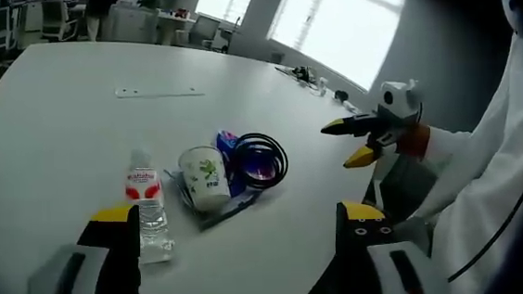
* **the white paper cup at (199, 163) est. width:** 5.8 cm
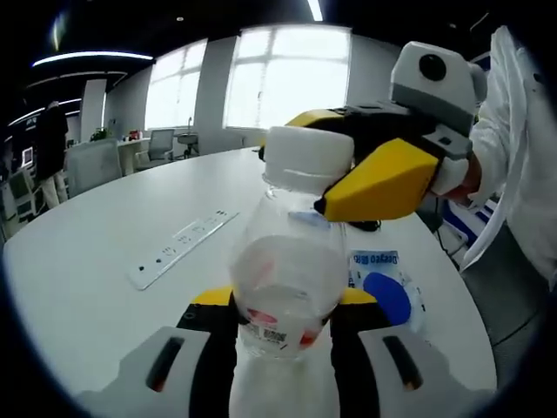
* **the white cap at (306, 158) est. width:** 2.2 cm
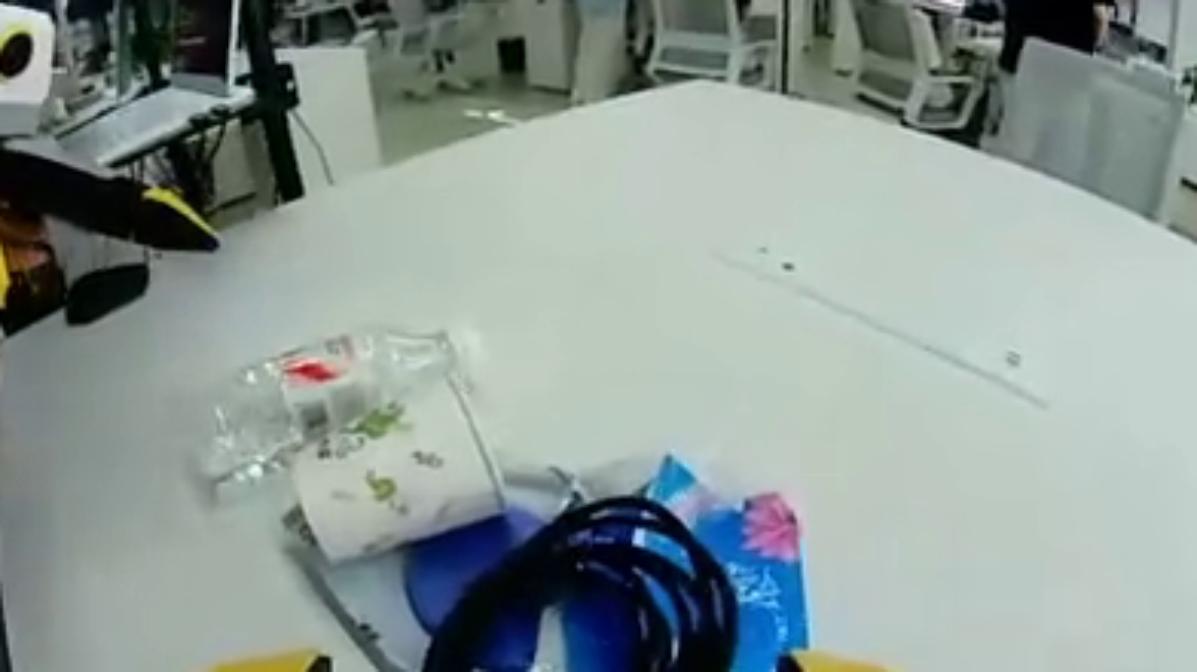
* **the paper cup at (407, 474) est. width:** 5.5 cm
